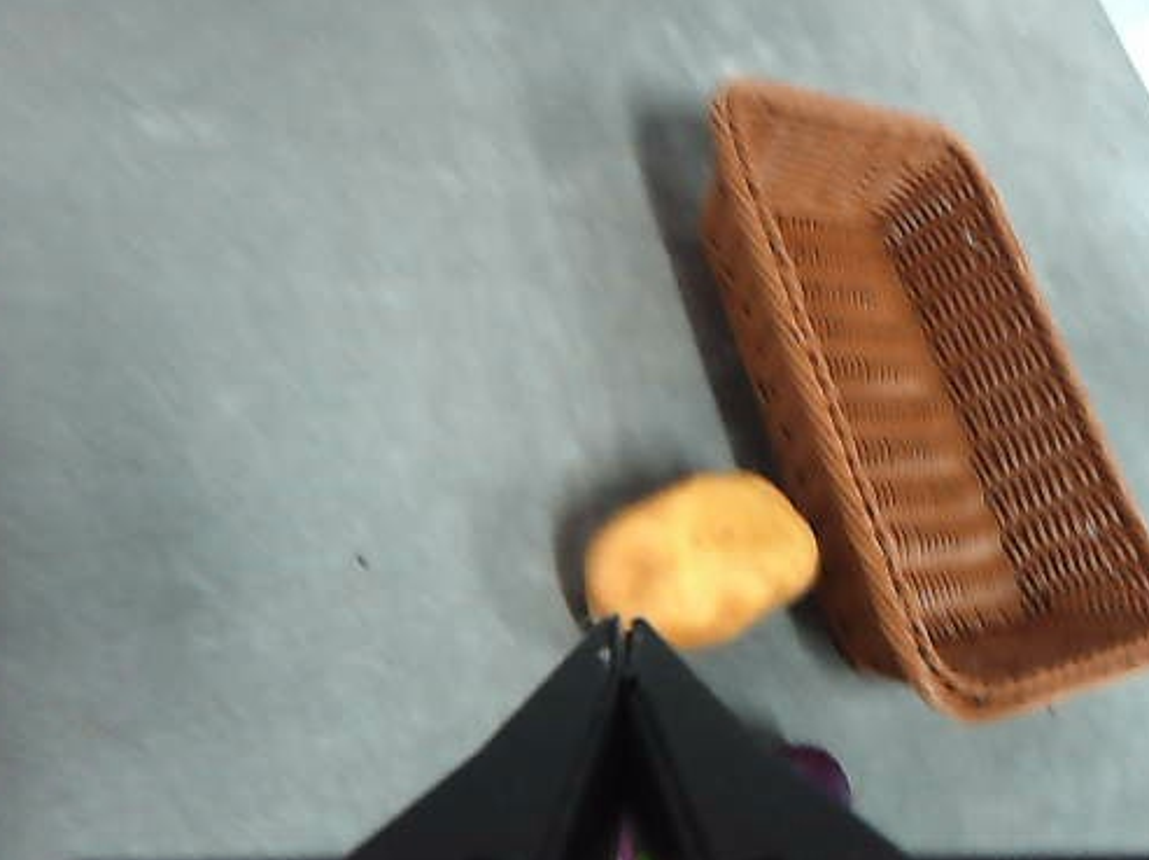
Q: What would a ruler say the basket seen at <931, 397> is, lengthwise? In cm, please. Number only.
A: 28.4
Q: Depth of the potato seen at <702, 558> from the viewer? In cm, please. Number only.
A: 34.9
